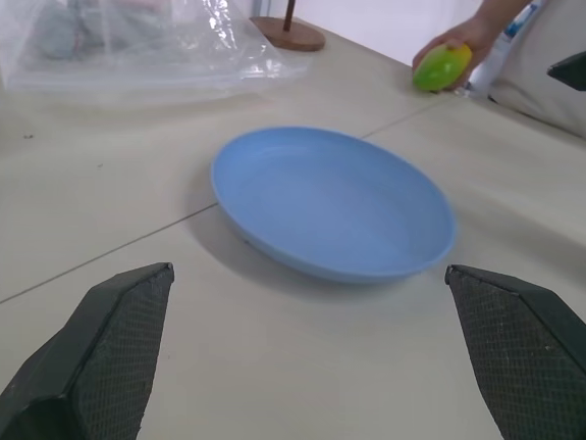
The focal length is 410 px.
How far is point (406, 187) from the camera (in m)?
0.35
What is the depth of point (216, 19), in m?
0.46
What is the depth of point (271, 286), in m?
0.25
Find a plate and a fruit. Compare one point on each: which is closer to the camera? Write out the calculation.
Plate: at (332, 201), depth ~ 33.1 cm
Fruit: at (443, 66), depth ~ 59.4 cm
Compare the depths: 33.1 < 59.4
Answer: plate
